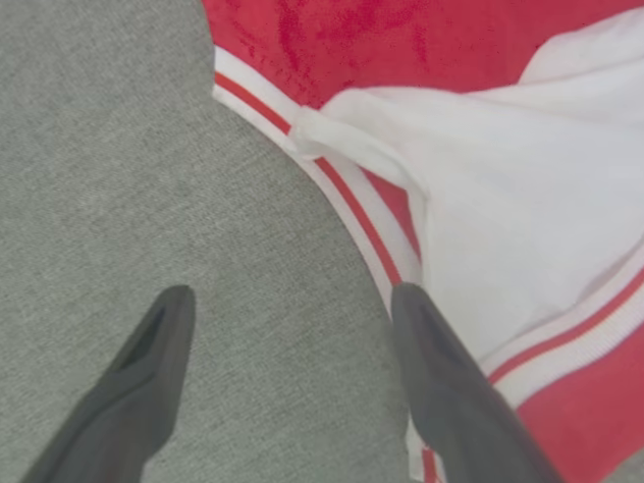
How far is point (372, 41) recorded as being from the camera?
0.569ft

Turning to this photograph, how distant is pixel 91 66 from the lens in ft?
0.627

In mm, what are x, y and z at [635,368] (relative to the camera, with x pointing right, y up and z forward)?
(103, -42, 161)

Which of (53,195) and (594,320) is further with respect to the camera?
(53,195)

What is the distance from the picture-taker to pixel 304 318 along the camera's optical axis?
175 mm

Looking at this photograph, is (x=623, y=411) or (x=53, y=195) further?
(x=53, y=195)

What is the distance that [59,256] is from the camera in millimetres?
185

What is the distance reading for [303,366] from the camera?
0.569 ft

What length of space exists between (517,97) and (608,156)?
0.035 m

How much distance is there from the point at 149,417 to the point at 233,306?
0.097 metres

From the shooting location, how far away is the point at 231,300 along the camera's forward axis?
177 mm

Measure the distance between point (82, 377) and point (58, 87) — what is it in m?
0.112

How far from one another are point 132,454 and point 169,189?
0.404ft

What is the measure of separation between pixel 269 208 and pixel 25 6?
13.2 centimetres

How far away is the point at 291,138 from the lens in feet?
0.571

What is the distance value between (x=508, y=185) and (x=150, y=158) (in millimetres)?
127

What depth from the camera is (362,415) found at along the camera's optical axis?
17.1 centimetres

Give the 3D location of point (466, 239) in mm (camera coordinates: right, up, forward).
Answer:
(47, 1, 163)

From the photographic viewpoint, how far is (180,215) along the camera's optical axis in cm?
18.1

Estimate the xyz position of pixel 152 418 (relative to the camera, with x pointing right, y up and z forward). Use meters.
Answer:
(-0.028, -0.029, 0.081)
